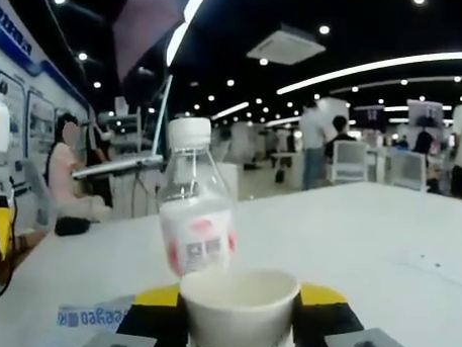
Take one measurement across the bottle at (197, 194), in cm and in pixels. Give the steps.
Physical size ≈ 5.2 cm
Endpoints: (159, 200), (228, 190)
Size in the image = sqrt((228 - 159)^2 + (200 - 190)^2) = 70 px
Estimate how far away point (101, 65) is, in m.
2.746
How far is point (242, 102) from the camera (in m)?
4.884
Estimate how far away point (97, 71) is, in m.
2.896
